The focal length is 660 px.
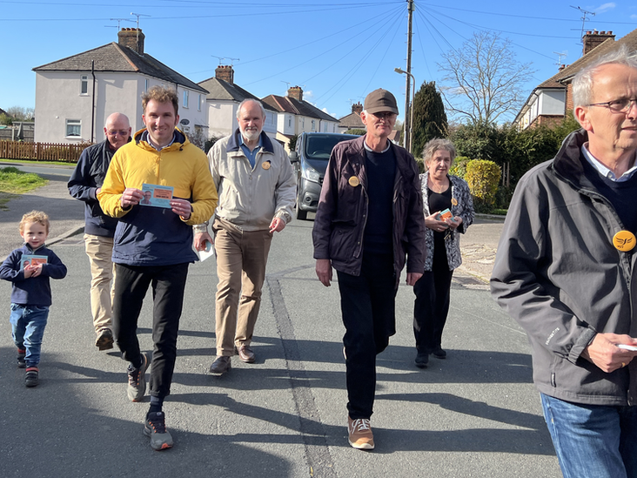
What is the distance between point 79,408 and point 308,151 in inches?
497

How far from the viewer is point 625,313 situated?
2.15 metres

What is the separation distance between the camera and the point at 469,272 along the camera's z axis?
1056 cm

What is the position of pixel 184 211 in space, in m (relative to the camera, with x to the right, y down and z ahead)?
(-0.82, -0.17, 4.11)

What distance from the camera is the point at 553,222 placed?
2.24m

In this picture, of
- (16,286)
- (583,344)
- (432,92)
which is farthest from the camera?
(432,92)

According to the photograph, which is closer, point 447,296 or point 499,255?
point 499,255

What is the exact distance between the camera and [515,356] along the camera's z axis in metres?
5.98

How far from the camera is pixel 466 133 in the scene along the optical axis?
79.4ft

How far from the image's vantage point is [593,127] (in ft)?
7.58

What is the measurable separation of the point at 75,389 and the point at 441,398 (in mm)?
2682

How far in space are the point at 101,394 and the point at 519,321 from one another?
11.3ft

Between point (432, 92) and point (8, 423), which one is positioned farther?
point (432, 92)

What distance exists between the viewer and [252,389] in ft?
16.2

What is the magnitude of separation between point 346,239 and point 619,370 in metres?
2.19

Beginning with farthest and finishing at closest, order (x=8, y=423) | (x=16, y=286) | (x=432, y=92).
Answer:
1. (x=432, y=92)
2. (x=16, y=286)
3. (x=8, y=423)

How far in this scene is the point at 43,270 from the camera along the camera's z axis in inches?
199

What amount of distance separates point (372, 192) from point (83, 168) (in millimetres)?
2801

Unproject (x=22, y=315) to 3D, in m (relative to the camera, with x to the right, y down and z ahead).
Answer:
(-2.25, 0.58, 5.10)

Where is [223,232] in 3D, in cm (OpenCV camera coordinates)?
(-77, -5, 540)

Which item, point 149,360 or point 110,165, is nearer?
point 110,165

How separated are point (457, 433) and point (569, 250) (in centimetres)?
235

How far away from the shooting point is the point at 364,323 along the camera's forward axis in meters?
4.09
